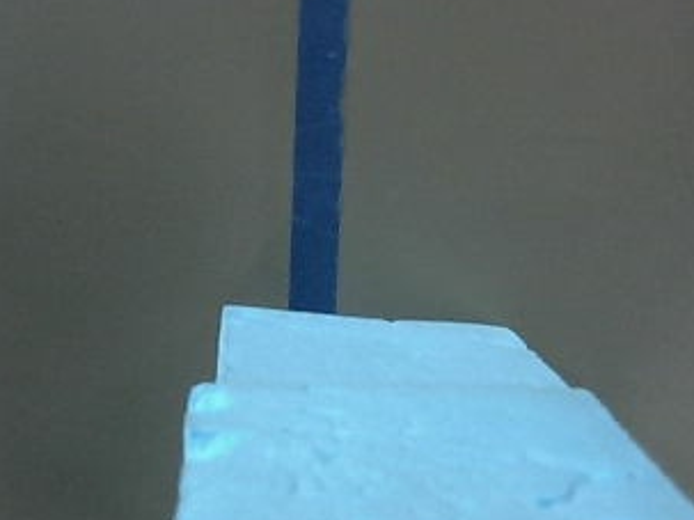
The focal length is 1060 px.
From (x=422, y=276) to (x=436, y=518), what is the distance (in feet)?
0.355

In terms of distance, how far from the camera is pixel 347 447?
13.7 centimetres

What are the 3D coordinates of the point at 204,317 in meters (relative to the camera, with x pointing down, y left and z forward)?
(0.012, 0.030, 0.221)

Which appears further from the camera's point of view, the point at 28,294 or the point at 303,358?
the point at 28,294

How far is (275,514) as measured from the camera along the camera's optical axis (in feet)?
0.381

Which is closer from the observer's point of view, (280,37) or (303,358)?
(303,358)

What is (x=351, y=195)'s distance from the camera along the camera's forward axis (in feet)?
0.717

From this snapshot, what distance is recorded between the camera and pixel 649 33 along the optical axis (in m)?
0.217

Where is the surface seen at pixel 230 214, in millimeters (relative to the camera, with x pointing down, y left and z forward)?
(-9, 24, 218)

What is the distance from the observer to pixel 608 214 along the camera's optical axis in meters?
0.223

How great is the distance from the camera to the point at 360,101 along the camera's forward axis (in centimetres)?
21.5

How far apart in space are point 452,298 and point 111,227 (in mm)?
72

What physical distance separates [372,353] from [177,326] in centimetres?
4.8

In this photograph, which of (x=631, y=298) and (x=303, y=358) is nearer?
(x=303, y=358)

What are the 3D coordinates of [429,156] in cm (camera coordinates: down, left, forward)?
(-2.1, -1.7, 21.8)

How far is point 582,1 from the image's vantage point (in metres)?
0.215

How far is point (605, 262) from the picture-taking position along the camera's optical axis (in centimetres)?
22.5

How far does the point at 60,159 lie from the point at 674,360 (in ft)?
0.445

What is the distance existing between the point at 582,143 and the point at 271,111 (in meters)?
0.064

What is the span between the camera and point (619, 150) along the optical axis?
0.221m

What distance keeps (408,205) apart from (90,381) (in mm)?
76
